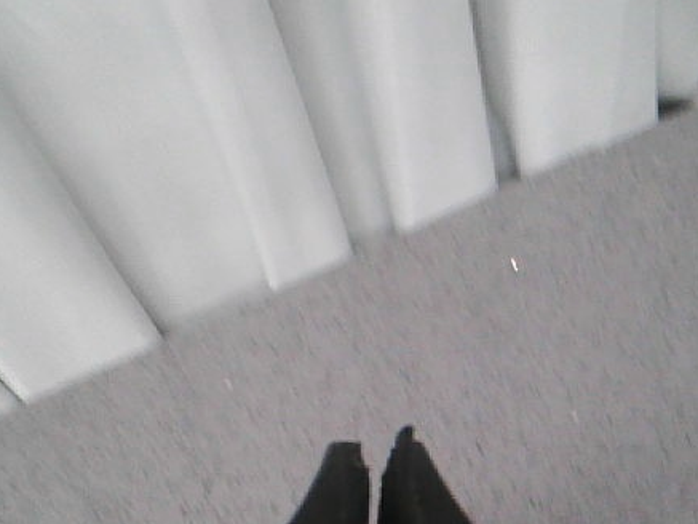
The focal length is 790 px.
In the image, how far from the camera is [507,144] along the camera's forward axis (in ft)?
2.029

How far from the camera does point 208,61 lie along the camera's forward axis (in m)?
0.434

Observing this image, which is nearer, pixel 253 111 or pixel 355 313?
pixel 253 111

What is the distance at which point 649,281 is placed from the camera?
55.3 cm

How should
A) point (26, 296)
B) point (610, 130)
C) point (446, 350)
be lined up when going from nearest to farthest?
point (26, 296) < point (446, 350) < point (610, 130)

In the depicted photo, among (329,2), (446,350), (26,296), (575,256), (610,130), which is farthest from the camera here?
(610,130)

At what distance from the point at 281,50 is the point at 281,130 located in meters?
0.052

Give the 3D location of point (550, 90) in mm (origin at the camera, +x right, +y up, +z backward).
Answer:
(147, 125, -574)

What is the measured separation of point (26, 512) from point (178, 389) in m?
0.119

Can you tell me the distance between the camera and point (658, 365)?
20.04 inches

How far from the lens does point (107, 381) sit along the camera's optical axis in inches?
22.21

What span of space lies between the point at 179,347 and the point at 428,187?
0.217 metres

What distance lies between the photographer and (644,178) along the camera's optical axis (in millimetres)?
615

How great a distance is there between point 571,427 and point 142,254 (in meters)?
0.307

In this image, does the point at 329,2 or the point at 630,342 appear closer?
the point at 329,2

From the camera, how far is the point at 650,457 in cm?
46.8

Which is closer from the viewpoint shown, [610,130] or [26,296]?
[26,296]

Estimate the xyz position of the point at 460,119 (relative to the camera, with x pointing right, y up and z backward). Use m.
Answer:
(0.079, 0.101, -0.557)

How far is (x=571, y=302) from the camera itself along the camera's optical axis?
55.0 cm

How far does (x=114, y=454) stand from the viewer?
524 millimetres

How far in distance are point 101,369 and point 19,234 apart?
0.139m

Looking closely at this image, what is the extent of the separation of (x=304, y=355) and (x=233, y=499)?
0.363ft

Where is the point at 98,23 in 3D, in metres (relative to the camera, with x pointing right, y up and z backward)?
(-0.132, 0.126, -0.426)
